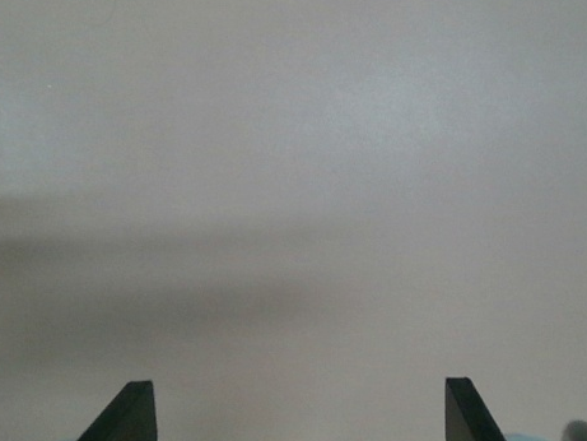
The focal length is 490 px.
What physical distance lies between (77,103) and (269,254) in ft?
1.00

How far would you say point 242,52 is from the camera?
0.61 meters

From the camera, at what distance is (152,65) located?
0.62 meters

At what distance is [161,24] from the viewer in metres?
0.61

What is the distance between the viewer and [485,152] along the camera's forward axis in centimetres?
60.4

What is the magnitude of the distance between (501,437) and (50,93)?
2.160 ft

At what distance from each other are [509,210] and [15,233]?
0.63 m

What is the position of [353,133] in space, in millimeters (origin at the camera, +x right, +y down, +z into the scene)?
(76, -110, 612)

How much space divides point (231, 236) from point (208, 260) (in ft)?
0.14

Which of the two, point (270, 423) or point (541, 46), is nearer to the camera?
point (541, 46)

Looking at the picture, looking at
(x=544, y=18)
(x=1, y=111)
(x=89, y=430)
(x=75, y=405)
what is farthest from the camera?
(x=75, y=405)

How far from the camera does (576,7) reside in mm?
572

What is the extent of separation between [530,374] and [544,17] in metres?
0.46

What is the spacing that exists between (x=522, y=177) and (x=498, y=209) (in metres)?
0.05

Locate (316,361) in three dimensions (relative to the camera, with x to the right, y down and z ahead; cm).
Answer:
(3.1, 18.5, 65.4)

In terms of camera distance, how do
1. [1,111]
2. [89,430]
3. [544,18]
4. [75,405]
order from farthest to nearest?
[75,405] → [1,111] → [544,18] → [89,430]

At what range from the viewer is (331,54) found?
0.60 meters

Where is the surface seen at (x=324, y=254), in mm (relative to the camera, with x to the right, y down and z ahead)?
(40, 43, 634)

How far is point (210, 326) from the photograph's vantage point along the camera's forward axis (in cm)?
65.7

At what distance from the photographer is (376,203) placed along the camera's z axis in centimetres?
62.2

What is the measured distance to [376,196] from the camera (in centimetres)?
62.0

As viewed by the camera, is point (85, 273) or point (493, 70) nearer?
point (493, 70)

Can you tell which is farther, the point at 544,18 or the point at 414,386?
the point at 414,386
